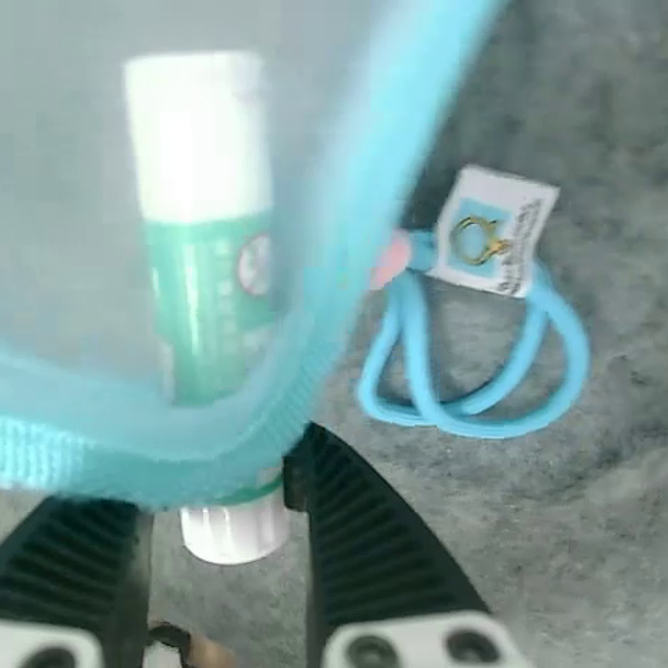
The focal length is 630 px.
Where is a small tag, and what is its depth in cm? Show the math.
Pixel: (496, 212)
Edge pixels: (473, 287), (508, 174)
Apparent span = √((508 - 473)² + (287 - 174)²) = 118 px
True span ≈ 3.1 cm
Depth = focal length × true span / apparent span = 630 × 3.1 / 118 = 16.6 cm
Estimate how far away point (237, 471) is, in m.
0.11
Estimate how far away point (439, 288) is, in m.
0.18
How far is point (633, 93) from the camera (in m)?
0.15
